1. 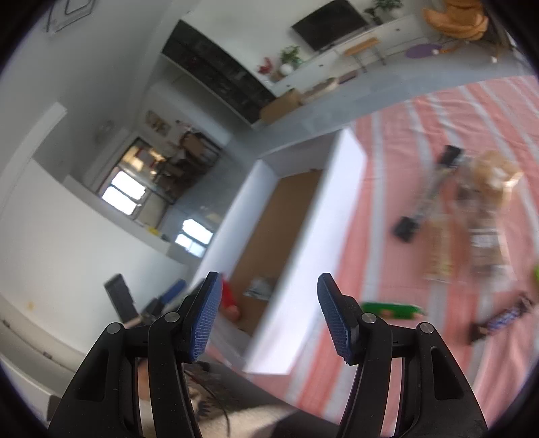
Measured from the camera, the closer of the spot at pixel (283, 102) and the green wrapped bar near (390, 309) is the green wrapped bar near (390, 309).
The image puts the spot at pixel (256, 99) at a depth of 121in.
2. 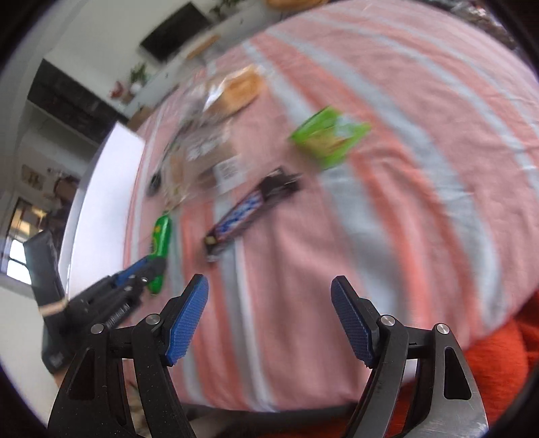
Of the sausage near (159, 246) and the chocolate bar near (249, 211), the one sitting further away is the sausage.
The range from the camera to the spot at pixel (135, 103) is 89in.
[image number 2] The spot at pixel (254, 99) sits 10in from the camera.
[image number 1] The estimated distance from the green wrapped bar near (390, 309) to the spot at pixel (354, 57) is 114in.
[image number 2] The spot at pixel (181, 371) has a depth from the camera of 6in.
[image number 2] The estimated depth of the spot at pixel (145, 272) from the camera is 7in.
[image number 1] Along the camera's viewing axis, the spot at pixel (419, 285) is 8in out.
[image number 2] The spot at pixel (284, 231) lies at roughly 6in from the camera.
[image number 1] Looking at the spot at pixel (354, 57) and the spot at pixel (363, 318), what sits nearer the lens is the spot at pixel (363, 318).
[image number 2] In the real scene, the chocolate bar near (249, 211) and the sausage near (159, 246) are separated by 5in, point to point.
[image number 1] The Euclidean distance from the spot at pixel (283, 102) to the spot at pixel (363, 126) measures 98in.
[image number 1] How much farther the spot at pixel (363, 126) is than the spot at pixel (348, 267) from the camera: 6in.
